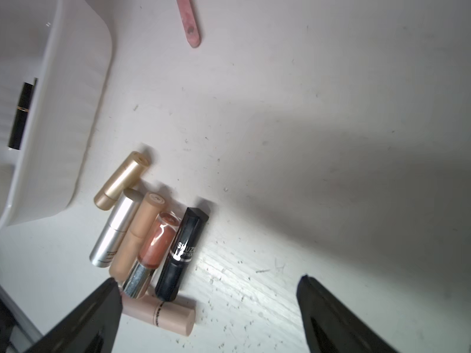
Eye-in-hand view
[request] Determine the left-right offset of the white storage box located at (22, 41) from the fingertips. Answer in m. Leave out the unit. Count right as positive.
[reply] -0.238
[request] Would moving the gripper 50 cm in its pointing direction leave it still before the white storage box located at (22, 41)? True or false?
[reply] false
